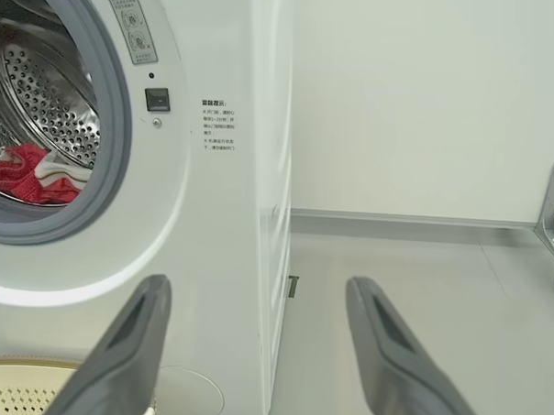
> The surface at (x=408, y=97): how much farther than the surface at (x=233, y=56)? Reply in plain English.
Roughly 56.8 centimetres.
> What depth would a depth sensor at the camera report for the surface at (x=259, y=229)? Reply in plain English.
43.9 centimetres.
> What is the distance between the camera and the surface at (x=206, y=330)? Reply in plain English.
I'd say 49.0 centimetres.
> what depth is the surface at (x=170, y=97) at
Reply in plain English.
The depth is 41.1 centimetres.
> The surface at (x=124, y=171) — depth? Reply in plain English.
I'd say 44.3 centimetres.
> Tell me if the surface at (x=119, y=34) is nearer to the camera than 20 centimetres. Yes or no?
no
